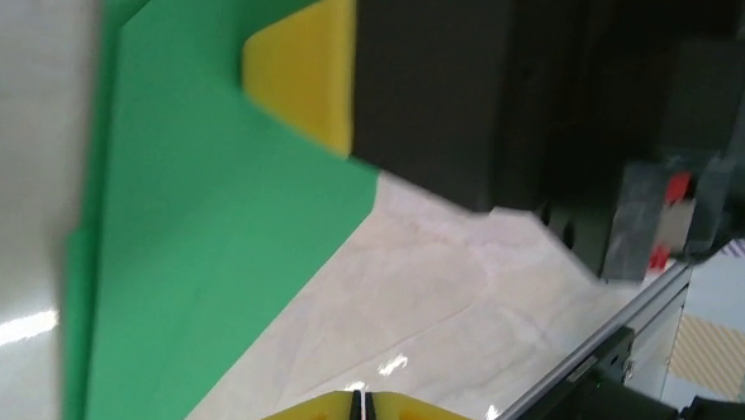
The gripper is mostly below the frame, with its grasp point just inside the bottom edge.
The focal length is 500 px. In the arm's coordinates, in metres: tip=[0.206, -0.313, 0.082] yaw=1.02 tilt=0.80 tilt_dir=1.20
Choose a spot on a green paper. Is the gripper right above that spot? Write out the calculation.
Green paper: pixel (212, 213)
Going straight down, the gripper lands at: (191, 302)
Gap right in the picture ≈ 0.009 m
Gap up in the picture ≈ 0.024 m
Picture right, in the arm's axes = (cos(yaw), sin(yaw)) = (cos(1.02), sin(1.02)) = (0.523, 0.852)
Picture up, in the arm's axes = (-sin(yaw), cos(yaw)) = (-0.852, 0.523)
Move = gap right × picture right + gap up × picture up = 0.009 × (0.523, 0.852) + 0.024 × (-0.852, 0.523) = (-0.016, 0.020) m
New position = tip + move = (0.206, -0.313) + (-0.016, 0.020) = (0.190, -0.293) m
Length of the move = √((-0.016)² + 0.020²) = 0.026 m
Lined up (within 0.02 m)? 0.026 ≥ 0.02, so no
